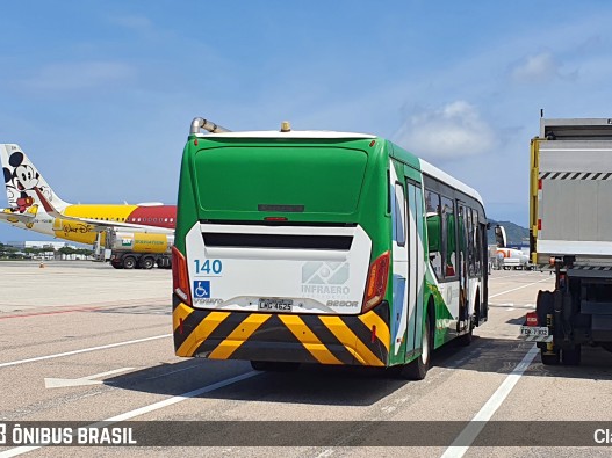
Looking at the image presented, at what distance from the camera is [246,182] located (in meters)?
9.75

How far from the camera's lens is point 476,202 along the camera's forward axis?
57.4 ft

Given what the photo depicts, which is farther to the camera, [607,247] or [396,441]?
[607,247]

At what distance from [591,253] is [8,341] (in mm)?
9968

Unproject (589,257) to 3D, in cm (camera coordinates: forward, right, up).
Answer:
(1245, 405, -41)

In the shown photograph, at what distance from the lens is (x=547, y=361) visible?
1328cm

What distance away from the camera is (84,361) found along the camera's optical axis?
42.5ft

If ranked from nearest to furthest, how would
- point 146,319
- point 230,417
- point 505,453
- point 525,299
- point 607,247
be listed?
point 505,453 → point 230,417 → point 607,247 → point 146,319 → point 525,299

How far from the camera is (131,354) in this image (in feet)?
45.9

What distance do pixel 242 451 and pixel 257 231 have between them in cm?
317

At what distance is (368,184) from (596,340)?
186 inches

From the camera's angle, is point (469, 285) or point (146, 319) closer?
point (469, 285)

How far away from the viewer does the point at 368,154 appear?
376 inches

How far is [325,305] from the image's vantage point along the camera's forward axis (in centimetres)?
940

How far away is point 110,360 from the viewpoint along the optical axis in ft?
43.2

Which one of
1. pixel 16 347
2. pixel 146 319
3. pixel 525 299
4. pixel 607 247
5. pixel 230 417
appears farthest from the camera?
pixel 525 299

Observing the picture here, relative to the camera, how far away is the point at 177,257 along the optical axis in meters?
9.91

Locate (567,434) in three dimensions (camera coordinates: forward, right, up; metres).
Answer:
(8.05, 2.41, -1.90)

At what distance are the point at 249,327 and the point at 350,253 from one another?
54.0 inches

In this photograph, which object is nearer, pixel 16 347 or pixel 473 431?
pixel 473 431

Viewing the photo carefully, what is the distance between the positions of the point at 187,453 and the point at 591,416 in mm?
4439

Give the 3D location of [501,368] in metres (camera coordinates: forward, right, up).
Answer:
(13.26, 2.96, -2.12)

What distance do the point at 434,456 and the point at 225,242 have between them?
12.3ft
